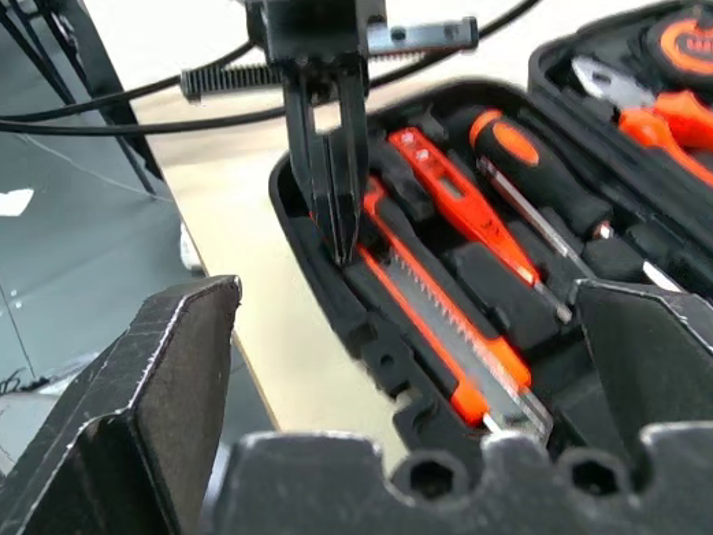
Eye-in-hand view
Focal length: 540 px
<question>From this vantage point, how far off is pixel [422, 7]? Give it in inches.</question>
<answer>14.8</answer>
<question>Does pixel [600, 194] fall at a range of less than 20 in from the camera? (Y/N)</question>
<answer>Y</answer>
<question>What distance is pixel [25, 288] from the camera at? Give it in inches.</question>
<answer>48.8</answer>
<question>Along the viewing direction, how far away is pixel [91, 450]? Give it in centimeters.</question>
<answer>5.7</answer>
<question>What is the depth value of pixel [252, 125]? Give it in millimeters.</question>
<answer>316</answer>
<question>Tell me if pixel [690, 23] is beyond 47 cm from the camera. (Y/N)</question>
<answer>N</answer>
